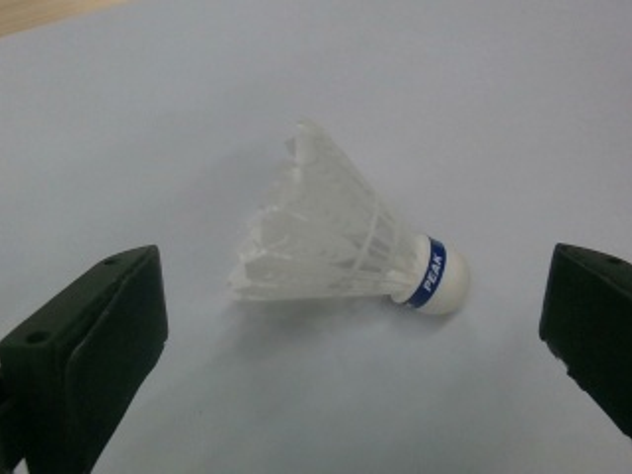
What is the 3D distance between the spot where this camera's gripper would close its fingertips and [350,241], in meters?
0.013

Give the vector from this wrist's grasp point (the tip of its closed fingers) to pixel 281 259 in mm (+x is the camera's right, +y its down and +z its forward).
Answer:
(-17, -1, 3)

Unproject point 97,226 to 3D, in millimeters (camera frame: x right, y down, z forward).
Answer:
(-83, -4, 162)

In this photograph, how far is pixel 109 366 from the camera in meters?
0.071

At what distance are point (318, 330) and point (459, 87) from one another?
14.4 centimetres

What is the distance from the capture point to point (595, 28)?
0.824 ft

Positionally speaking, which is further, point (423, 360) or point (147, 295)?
point (423, 360)

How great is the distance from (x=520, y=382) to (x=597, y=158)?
0.120 m

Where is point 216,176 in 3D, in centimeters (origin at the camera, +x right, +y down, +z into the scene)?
(-4.1, -2.5, 17.7)

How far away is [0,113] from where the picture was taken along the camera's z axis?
0.180 m

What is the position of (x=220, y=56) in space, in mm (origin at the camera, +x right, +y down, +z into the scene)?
(-47, -88, 208)

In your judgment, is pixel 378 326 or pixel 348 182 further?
pixel 378 326

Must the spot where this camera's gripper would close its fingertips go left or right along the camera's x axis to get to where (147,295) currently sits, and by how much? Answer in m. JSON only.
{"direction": "left", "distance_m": 0.042}

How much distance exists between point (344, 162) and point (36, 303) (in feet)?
0.381

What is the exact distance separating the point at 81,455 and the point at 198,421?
0.077 metres

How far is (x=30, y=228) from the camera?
158 mm

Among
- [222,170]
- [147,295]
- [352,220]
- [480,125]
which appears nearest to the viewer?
[147,295]

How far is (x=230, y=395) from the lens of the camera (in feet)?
0.460

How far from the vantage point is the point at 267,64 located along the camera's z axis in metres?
0.209

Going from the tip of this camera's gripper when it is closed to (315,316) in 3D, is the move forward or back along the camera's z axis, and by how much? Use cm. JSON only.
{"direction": "forward", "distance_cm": 4.2}

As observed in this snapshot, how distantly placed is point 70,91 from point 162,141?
0.167 feet

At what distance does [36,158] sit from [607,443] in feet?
0.780

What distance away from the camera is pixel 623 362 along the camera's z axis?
7.4cm

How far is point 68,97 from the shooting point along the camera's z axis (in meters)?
0.187

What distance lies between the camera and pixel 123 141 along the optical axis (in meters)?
0.180

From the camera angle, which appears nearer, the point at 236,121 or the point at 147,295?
the point at 147,295

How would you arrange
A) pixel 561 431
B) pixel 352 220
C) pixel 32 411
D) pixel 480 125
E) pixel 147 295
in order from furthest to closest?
pixel 480 125
pixel 561 431
pixel 352 220
pixel 147 295
pixel 32 411
